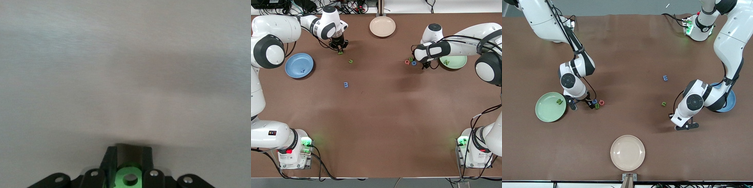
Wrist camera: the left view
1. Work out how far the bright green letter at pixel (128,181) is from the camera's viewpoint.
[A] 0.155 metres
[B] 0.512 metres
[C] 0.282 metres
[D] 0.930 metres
A
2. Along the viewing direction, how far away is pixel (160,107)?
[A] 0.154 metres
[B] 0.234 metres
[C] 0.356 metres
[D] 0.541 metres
A
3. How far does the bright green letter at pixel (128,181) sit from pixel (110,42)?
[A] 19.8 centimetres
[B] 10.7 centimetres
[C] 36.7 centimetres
B
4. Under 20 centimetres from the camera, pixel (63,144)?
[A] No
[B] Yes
B
